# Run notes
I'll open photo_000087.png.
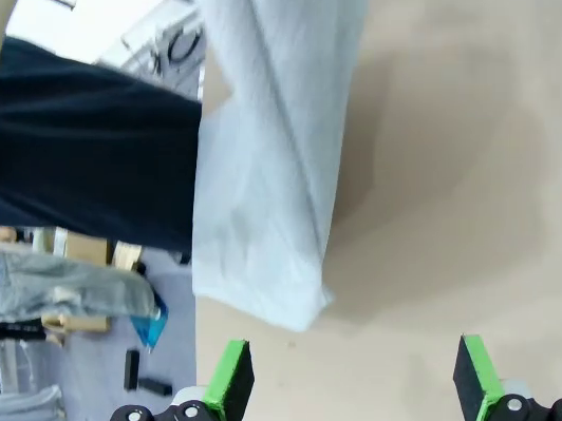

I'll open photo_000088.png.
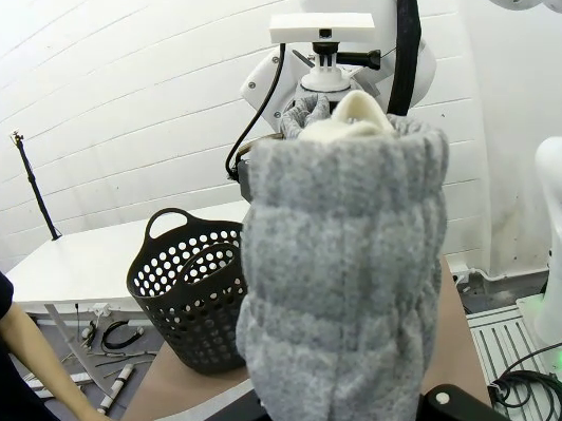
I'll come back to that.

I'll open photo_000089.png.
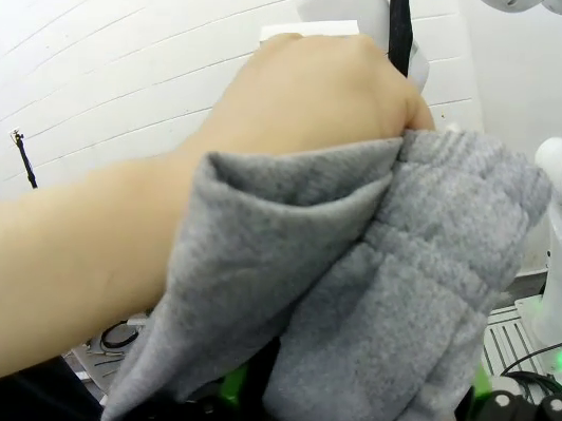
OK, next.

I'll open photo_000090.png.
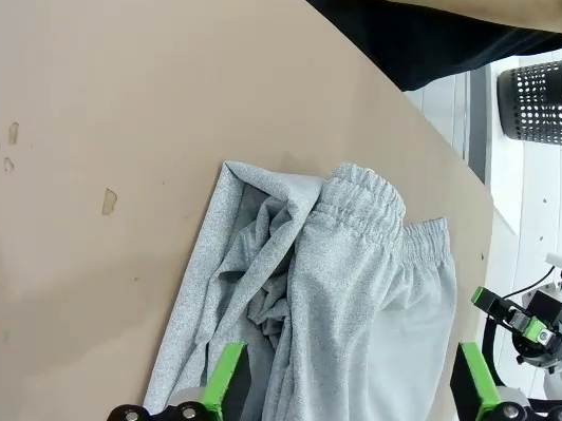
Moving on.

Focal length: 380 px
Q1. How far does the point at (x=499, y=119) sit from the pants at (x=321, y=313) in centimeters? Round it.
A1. 86 cm

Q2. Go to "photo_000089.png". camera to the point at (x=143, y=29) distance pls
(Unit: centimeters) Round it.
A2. 160 cm

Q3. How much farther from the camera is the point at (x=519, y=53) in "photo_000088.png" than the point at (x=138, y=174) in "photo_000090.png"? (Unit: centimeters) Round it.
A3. 115 cm

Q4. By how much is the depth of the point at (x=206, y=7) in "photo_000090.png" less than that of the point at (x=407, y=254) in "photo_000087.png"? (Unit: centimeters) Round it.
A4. 18 cm

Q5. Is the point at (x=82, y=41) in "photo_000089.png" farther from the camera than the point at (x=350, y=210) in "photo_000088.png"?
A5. Yes

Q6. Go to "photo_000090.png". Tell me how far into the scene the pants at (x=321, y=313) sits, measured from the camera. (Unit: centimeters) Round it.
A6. 21 cm

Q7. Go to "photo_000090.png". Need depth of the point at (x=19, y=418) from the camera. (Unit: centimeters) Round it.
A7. 13 cm

